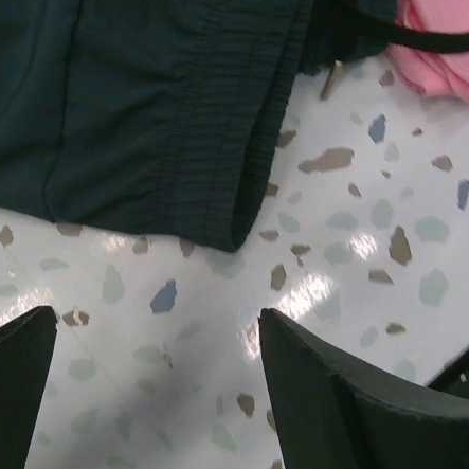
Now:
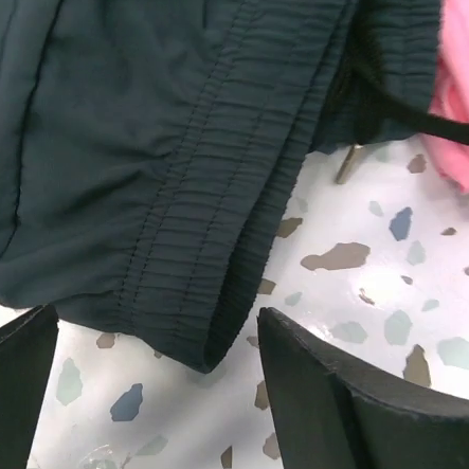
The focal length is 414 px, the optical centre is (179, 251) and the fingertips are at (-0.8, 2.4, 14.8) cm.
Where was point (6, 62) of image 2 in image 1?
[52, 0]
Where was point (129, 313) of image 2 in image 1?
[165, 208]
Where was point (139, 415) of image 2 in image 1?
[175, 306]
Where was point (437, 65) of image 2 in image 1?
out of view
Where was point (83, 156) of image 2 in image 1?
[115, 81]
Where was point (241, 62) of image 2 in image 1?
out of view
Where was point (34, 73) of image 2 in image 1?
[77, 7]
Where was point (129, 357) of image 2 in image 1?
[162, 257]
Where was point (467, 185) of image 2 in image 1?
[428, 89]
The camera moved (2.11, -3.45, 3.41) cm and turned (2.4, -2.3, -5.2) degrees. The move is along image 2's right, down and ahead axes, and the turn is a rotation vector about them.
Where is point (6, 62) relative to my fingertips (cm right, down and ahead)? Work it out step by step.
In image 1: (52, 0)
Lens distortion: small
Without the rotation = (52, 0) rotated by (-2.4, 2.3, 5.2) degrees = (94, 16)
Disparity in x = 94 - 6 = 88 px
Pixels from centre = 94 - 179 = -85 px
Depth = (focal length × move right - pixels from centre × move ahead) / disparity = (414 × 2.11 - (-85) × 3.41) / 88 = (873.54 - (-289.85)) / 88 = 1163.39 / 88 = 13.2 cm
Right of the camera = (x - centre x) × depth / focal length = (6 - 179) × 13.2 / 414 = -5.5 cm
Down from the camera = (y - centre y) × depth / focal length = (62 - 251) × 13.2 / 414 = -6.0 cm
Offset = (right, down, depth) - fingertips = (-5.5, -6.0, 13.2) - (-0.8, 2.4, 14.8) = (-4.7, -8.4, -1.6) cm
Between the fingers? no
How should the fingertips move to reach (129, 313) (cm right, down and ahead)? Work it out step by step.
In image 1: (165, 208)
Lens distortion: small
Without the rotation = (165, 208) rotated by (-2.4, 2.3, 5.2) degrees = (185, 225)
Disparity in y = 225 - 313 = -88 px
Pixels from centre = 225 - 251 = -26 px
Depth = (focal length × move down - pixels from centre × move ahead) / disparity = (414 × (-3.45) - (-26) × 3.41) / (-88) = (-1428.3 - (-88.66)) / (-88) = -1339.64 / (-88) = 15.2 cm
Right of the camera = (x - centre x) × depth / focal length = (129 - 179) × 15.2 / 414 = -1.8 cm
Down from the camera = (y - centre y) × depth / focal length = (313 - 251) × 15.2 / 414 = 2.3 cm
Offset = (right, down, depth) - fingertips = (-1.8, 2.3, 15.2) - (-0.8, 2.4, 14.8) = (-1.0, -0.1, 0.4) cm
Between the fingers? yes
